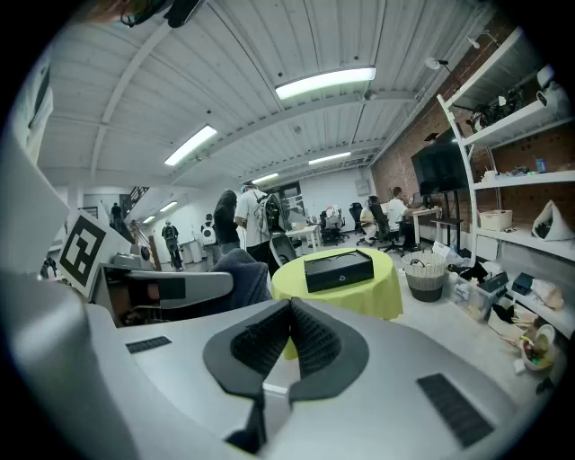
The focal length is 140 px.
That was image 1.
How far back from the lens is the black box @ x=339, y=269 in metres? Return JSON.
{"value_m": 0.45}
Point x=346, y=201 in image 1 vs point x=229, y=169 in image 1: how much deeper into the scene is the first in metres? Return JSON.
{"value_m": 1.24}
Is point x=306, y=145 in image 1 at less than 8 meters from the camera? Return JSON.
{"value": true}
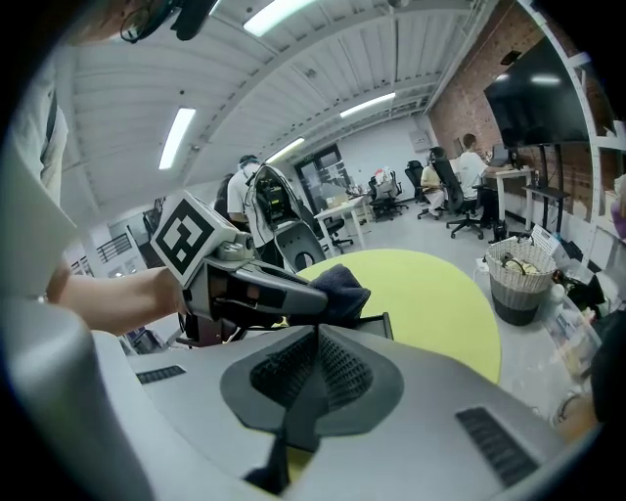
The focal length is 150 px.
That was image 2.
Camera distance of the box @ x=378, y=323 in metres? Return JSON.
{"value_m": 0.16}
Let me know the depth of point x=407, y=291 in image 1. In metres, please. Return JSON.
{"value_m": 1.20}
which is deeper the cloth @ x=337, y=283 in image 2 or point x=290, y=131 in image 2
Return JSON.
{"value": "point x=290, y=131 in image 2"}
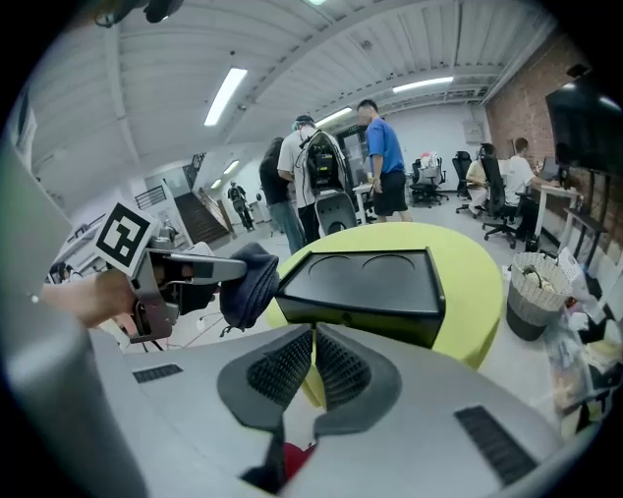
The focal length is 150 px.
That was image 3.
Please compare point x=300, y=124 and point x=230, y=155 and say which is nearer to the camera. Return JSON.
{"value": "point x=300, y=124"}
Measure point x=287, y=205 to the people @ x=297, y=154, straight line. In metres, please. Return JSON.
{"value_m": 0.56}
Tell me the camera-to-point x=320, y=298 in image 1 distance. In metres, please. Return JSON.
{"value_m": 0.41}
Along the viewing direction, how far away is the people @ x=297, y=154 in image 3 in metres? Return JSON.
{"value_m": 1.07}
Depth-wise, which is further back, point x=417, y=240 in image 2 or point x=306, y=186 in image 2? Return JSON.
{"value": "point x=306, y=186 in image 2"}
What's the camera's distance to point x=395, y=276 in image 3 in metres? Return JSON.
{"value_m": 0.20}
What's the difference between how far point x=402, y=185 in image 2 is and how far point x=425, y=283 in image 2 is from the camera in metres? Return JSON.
{"value_m": 3.90}
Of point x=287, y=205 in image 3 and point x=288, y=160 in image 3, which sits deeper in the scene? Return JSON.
{"value": "point x=287, y=205 in image 3"}
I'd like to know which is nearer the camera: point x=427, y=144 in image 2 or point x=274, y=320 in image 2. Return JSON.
{"value": "point x=274, y=320 in image 2"}
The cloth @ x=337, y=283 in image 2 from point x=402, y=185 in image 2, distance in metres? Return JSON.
{"value_m": 5.33}
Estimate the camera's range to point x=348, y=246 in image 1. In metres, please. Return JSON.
{"value_m": 3.60}
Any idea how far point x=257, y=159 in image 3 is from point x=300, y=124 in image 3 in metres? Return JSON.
{"value_m": 3.71}
